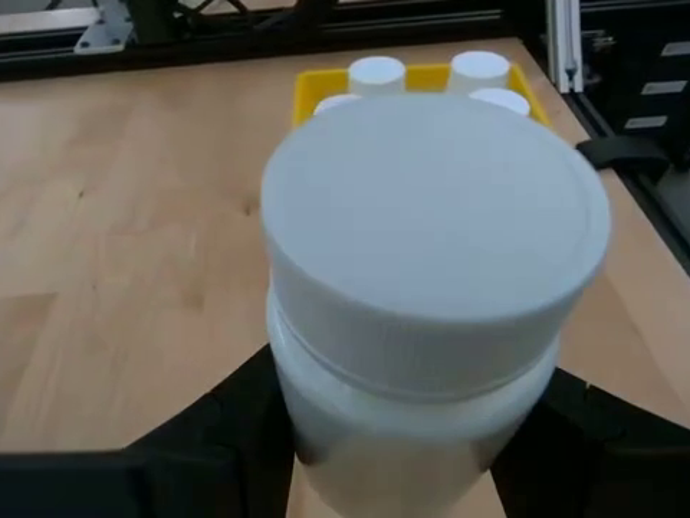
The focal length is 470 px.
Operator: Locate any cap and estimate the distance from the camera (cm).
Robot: (431, 216), 5 centimetres
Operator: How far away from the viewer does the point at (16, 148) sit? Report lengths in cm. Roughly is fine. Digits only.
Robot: 38
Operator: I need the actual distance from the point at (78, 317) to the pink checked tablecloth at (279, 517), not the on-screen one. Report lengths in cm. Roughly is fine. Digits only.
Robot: Can't see any pink checked tablecloth.
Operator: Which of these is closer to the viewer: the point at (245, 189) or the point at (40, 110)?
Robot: point at (245, 189)
